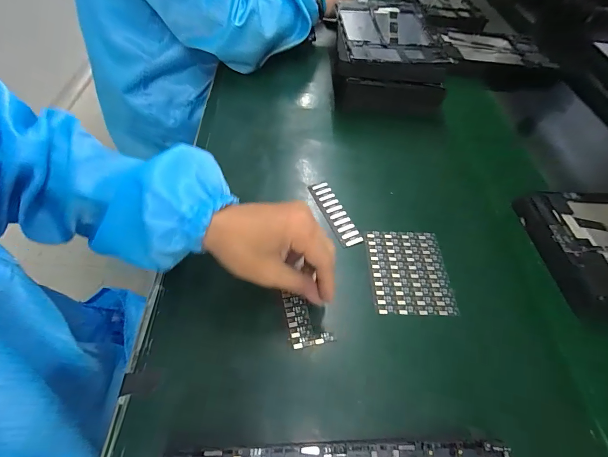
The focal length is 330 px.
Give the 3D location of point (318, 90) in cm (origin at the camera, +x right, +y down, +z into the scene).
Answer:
(2.3, -22.6, 54.3)

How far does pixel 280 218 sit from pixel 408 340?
173 millimetres

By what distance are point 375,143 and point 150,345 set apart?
36.6 cm

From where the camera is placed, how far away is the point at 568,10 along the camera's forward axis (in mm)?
892

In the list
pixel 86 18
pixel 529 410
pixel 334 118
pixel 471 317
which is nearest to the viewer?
pixel 529 410

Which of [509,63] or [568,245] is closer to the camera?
[568,245]

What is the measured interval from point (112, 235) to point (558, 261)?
1.495 feet

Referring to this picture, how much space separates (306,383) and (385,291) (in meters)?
0.117

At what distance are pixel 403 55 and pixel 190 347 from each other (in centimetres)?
46.9

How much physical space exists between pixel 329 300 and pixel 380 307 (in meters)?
0.068

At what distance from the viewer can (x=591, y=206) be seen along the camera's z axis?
410 millimetres

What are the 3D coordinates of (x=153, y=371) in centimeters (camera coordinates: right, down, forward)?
(-12.5, 11.9, 27.5)

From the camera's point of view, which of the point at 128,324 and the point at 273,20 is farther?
the point at 273,20

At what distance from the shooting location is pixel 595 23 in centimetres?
88.0

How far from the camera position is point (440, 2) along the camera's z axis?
819 mm

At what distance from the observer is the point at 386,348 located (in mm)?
301

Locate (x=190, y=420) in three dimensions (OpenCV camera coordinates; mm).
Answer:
(-87, 147, 253)

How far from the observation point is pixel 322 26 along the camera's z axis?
0.709 metres

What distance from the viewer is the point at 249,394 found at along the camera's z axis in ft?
0.885

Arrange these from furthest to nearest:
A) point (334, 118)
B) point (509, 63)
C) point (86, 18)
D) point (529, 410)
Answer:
point (509, 63)
point (86, 18)
point (334, 118)
point (529, 410)

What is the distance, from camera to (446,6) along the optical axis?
801mm

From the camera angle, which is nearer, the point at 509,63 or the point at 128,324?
the point at 128,324

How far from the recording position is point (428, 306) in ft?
1.069
